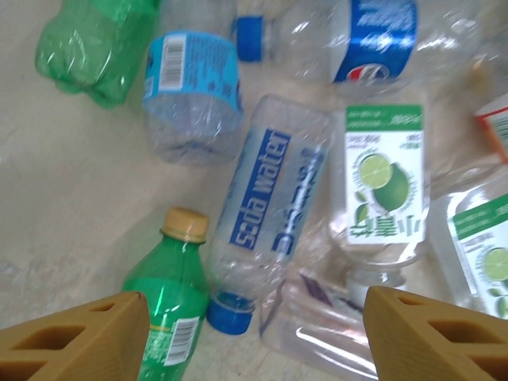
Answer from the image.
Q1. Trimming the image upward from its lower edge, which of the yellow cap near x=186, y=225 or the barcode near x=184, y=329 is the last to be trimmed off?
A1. the yellow cap

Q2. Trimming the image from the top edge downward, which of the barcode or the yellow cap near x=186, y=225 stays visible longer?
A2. the barcode

